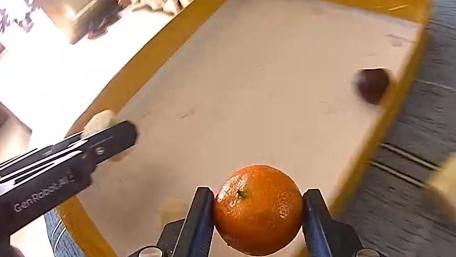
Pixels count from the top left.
How broad is the orange at (x=258, y=212)? 31 mm.
Tell me how far into the scene the orange at (x=258, y=212) sits, measured from the camera. 99 mm.
